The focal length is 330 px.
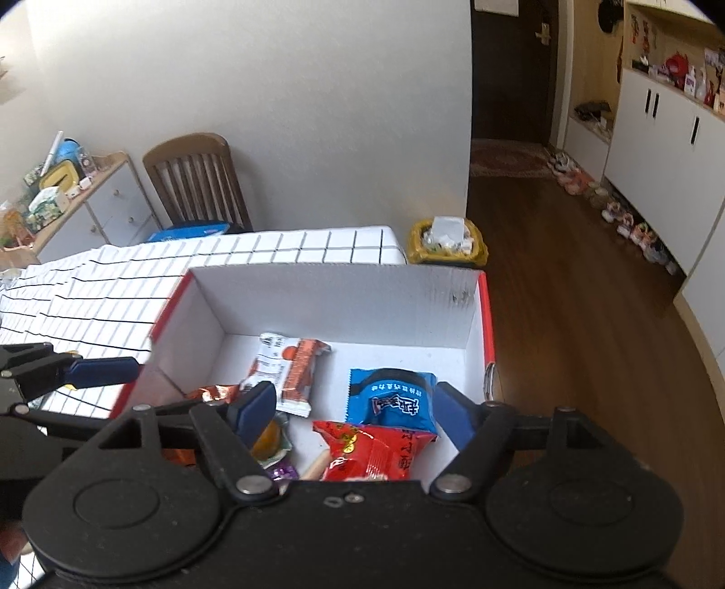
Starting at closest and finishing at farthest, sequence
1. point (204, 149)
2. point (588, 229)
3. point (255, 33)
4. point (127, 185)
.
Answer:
point (255, 33) < point (204, 149) < point (127, 185) < point (588, 229)

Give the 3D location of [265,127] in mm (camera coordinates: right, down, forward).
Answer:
(-298, -599, 982)

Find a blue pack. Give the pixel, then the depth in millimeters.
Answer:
[392, 399], 262 millimeters

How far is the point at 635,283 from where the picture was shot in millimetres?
1277

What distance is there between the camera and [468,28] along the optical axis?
0.689 m

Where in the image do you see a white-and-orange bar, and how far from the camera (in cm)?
[286, 372], 29.7 cm

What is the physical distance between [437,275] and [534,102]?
9.005 feet

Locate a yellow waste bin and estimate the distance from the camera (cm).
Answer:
(447, 243), 110.8 cm

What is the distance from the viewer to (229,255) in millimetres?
483

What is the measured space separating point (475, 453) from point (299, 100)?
110.8 centimetres

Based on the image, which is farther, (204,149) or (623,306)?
(623,306)

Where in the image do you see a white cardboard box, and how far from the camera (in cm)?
[335,299], 30.7 cm

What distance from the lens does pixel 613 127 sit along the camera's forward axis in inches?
55.05

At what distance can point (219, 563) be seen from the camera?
0.036m

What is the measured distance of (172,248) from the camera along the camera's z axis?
52.3 centimetres

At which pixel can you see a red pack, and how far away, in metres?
[376, 453], 0.214 metres

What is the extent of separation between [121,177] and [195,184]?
319mm

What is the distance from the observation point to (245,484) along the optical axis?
0.055 meters

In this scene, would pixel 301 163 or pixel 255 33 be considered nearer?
pixel 255 33

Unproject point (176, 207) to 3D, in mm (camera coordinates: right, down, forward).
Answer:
(-725, -407, 1188)

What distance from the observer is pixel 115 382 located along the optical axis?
0.571 feet

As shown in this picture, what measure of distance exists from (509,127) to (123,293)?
2.801m

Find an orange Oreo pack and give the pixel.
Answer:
(213,393)
